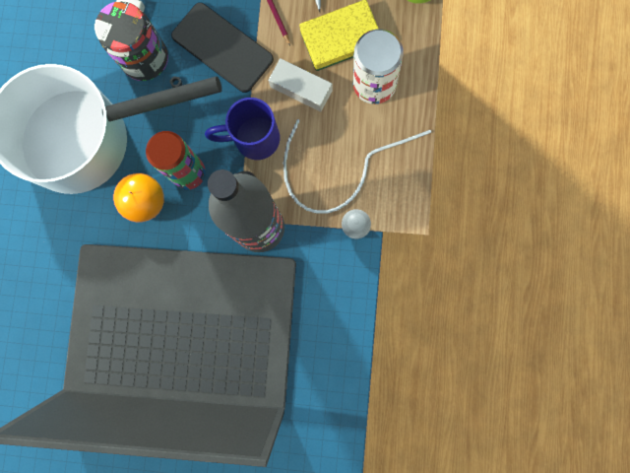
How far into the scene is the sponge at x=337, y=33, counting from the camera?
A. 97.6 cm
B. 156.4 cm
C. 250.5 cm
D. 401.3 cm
A
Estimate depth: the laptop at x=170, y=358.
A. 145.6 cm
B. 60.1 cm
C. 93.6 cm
C
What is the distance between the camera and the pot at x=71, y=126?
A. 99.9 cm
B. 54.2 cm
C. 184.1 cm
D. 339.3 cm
A
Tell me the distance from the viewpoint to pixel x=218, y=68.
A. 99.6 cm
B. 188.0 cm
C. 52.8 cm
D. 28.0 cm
A
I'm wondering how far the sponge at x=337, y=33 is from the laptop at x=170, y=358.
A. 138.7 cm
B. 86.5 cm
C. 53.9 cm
C
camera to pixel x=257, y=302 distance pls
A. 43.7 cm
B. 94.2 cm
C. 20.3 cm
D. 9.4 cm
B
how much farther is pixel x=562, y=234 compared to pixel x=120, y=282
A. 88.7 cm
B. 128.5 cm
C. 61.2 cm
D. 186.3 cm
A
